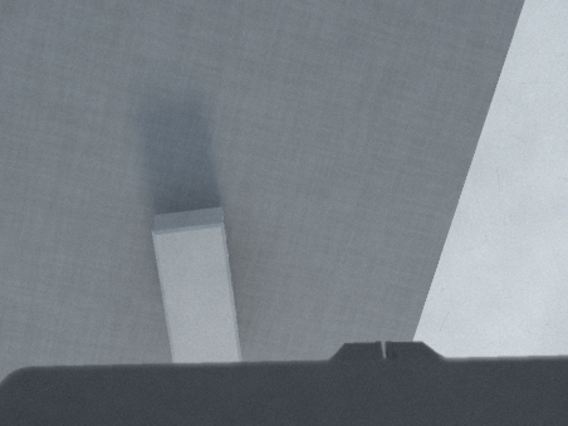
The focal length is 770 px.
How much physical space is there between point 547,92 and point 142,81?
6.24 inches

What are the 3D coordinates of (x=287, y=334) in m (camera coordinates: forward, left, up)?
(0.317, -0.001, -0.051)

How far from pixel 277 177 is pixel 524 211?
0.345ft

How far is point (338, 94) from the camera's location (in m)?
0.294

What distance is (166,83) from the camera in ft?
0.941

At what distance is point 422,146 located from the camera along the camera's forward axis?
0.302 meters

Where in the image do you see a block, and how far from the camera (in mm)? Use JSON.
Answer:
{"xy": [196, 285], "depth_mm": 281}

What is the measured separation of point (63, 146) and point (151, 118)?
0.034 meters

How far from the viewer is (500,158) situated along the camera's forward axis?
12.20 inches

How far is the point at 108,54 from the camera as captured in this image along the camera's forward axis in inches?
11.11

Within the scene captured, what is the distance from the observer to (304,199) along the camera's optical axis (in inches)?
11.93

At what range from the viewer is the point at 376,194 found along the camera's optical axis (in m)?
0.306

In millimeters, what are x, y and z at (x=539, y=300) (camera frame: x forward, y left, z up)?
(328, -111, -38)

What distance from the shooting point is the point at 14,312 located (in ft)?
0.993
